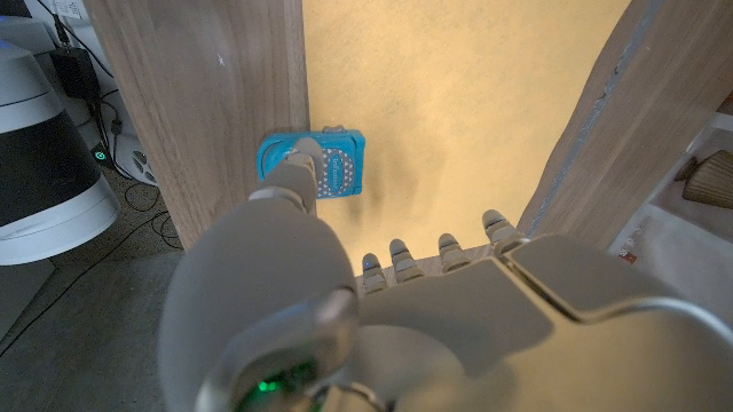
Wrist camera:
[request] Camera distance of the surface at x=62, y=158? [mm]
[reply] Approximately 342 mm.
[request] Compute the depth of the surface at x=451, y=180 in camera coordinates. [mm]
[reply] Approximately 297 mm.
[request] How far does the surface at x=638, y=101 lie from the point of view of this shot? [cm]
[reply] Approximately 32.2 cm.
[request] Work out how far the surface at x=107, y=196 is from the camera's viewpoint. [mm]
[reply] Approximately 407 mm.
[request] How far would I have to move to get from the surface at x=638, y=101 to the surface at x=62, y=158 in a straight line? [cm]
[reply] Approximately 75.4 cm.
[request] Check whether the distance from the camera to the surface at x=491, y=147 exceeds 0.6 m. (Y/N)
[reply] N.
